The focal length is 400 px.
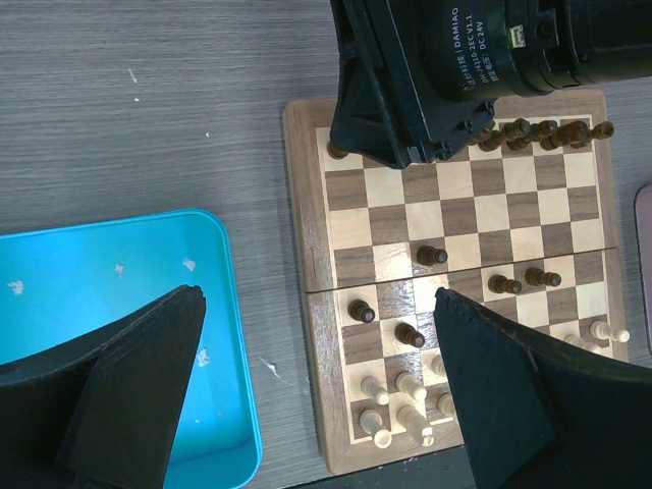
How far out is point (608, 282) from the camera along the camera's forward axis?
355 mm

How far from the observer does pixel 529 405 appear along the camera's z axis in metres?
0.08

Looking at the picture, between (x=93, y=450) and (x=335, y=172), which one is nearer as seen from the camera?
(x=93, y=450)

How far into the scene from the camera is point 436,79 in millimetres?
168

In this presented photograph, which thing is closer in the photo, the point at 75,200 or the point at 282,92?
the point at 75,200

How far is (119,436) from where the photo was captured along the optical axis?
88 mm

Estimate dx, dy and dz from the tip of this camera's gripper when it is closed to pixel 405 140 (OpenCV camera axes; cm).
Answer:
(4.2, -7.0, 4.6)

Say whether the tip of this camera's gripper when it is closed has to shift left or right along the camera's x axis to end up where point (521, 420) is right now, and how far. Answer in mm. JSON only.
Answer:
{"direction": "right", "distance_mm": 45}

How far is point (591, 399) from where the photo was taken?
6.4cm

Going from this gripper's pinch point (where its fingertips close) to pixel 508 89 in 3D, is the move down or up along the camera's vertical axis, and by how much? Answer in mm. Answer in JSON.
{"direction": "up", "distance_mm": 79}

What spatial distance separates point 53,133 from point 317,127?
188mm

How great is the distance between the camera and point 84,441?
0.244 feet

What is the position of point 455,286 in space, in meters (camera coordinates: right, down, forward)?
(0.104, 0.032, 0.322)

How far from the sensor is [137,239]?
0.959ft

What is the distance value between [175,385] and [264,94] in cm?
25.1

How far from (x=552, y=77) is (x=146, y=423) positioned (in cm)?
16.7

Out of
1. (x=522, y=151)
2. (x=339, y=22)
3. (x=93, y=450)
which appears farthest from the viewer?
(x=522, y=151)

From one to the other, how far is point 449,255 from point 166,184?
226 millimetres

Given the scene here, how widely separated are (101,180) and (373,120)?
0.20 metres

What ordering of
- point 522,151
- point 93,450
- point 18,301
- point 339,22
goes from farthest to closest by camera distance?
1. point 522,151
2. point 18,301
3. point 339,22
4. point 93,450

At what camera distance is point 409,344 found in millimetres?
314

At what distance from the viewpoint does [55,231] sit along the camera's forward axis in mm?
279

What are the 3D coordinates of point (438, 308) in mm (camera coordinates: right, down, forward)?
(41, 23, 146)

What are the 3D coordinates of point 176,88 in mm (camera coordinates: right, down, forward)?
(-113, -119, 299)

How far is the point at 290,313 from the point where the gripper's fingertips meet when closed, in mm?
175

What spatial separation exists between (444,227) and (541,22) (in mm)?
202

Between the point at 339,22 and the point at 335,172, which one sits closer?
the point at 339,22
